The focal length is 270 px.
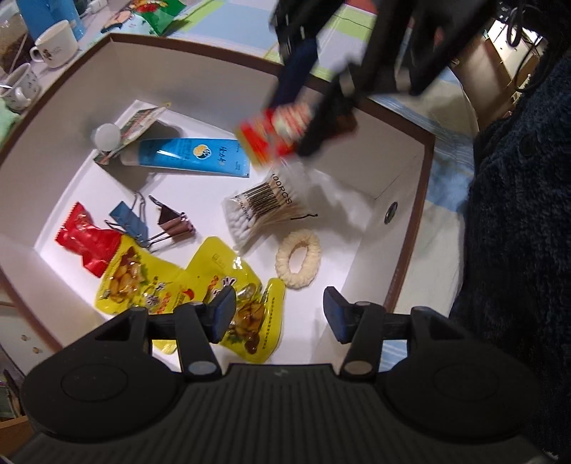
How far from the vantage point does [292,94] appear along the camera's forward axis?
0.142 meters

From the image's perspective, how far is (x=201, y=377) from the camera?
0.056 m

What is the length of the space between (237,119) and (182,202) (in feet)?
0.334

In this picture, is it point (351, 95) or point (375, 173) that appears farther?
point (375, 173)

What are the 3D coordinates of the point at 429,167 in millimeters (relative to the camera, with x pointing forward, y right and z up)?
(156, 101, 40)

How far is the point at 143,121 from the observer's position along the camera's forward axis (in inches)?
9.77

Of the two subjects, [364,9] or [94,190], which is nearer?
[94,190]

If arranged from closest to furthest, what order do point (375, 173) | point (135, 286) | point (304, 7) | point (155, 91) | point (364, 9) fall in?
point (304, 7), point (135, 286), point (375, 173), point (155, 91), point (364, 9)

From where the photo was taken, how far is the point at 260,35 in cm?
36.0

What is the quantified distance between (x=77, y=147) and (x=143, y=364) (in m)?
0.302

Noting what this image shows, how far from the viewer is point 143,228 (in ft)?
0.742

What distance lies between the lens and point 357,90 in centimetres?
10.7

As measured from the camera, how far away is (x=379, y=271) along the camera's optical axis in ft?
0.556

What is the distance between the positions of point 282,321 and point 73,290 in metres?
0.220

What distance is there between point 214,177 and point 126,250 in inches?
4.51

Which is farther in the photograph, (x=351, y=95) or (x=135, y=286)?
(x=135, y=286)

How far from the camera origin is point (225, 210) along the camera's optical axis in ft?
0.741

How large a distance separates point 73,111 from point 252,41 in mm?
291

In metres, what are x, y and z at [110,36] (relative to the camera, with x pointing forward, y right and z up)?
(0.189, -0.187, 0.210)

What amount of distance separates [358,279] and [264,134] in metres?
0.135

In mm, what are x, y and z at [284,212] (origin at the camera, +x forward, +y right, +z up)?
(242, 4, 14)

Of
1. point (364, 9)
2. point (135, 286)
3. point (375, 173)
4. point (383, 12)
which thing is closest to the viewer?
point (383, 12)

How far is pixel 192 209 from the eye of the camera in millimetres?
253
